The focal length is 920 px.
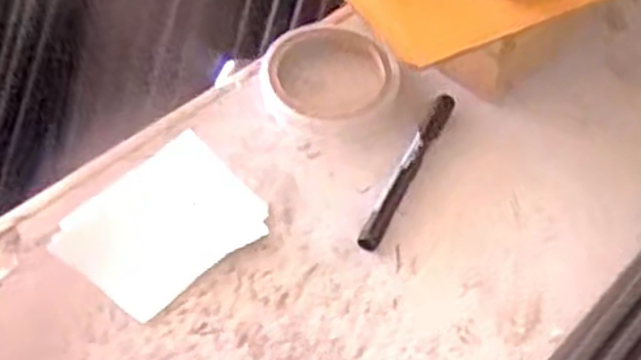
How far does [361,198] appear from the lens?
1.989 feet

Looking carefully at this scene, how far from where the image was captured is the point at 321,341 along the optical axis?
550mm

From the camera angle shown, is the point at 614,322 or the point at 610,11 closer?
the point at 614,322

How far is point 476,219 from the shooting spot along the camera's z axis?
23.78 inches

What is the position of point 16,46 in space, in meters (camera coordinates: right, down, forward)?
(-0.287, -0.127, 0.901)

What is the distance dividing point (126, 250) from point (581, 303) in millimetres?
285

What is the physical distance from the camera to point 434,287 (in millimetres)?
575

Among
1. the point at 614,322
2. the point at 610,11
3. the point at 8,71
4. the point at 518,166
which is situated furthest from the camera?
the point at 8,71

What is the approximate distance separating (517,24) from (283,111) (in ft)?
0.571

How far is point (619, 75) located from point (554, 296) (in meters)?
0.217

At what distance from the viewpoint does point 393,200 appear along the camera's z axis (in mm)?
604

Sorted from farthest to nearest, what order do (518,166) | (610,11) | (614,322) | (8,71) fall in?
(8,71) > (610,11) > (518,166) > (614,322)

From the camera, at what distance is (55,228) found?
58.3cm

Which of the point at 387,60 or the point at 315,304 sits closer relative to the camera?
the point at 315,304

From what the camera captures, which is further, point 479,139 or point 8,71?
point 8,71

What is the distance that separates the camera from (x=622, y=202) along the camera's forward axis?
62.8 cm

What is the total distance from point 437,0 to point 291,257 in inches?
7.38

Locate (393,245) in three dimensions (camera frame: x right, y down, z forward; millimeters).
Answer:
(47, 42, 590)

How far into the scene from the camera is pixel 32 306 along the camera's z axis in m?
0.558

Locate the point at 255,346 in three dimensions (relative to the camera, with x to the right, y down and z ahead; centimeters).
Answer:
(-3.8, 9.8, 54.7)

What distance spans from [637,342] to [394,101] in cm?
23.7

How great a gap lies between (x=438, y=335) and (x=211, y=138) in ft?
0.666

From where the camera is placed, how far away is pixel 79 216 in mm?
587
